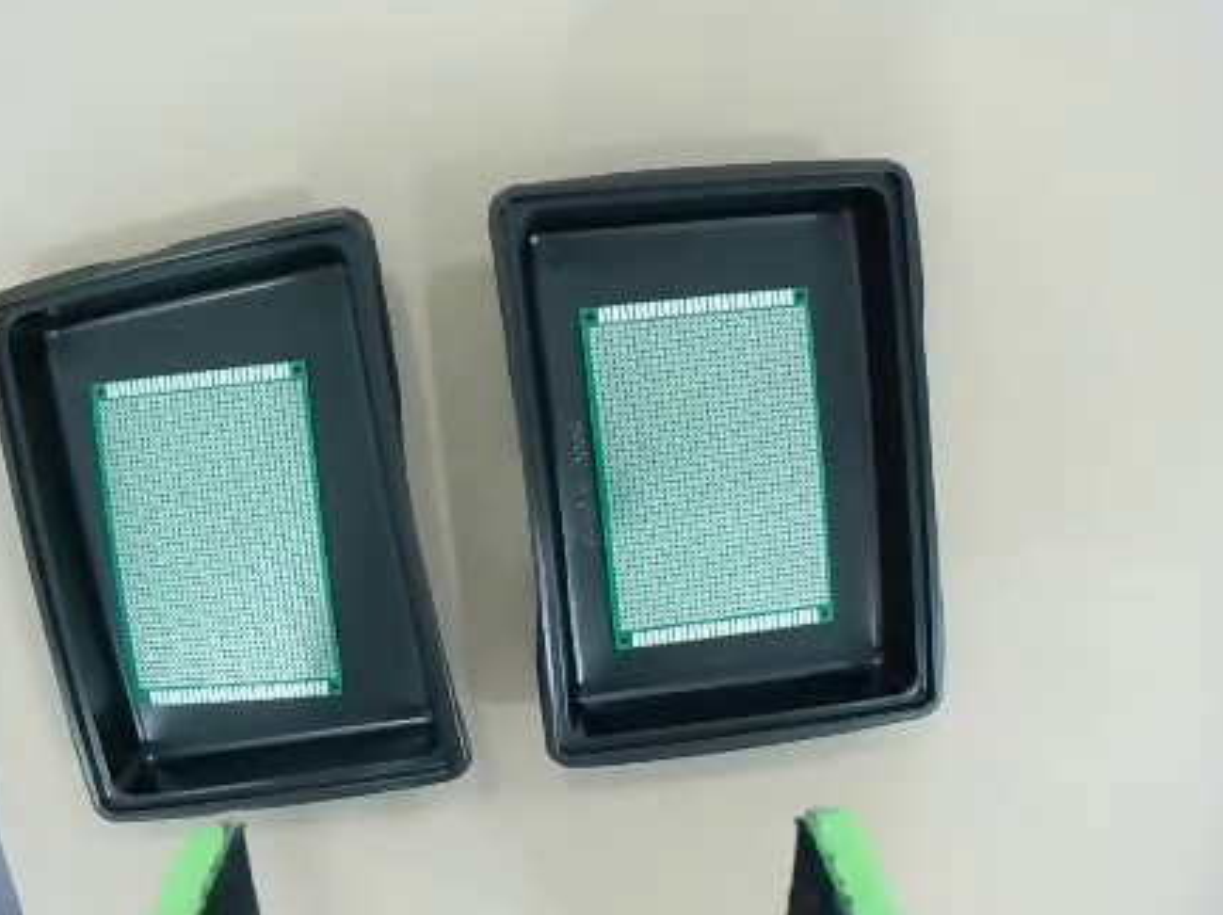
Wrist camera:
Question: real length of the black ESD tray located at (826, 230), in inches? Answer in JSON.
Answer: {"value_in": 7.6}

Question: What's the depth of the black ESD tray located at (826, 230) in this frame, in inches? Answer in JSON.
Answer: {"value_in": 13.0}

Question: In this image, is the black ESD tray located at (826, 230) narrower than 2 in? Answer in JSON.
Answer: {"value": false}

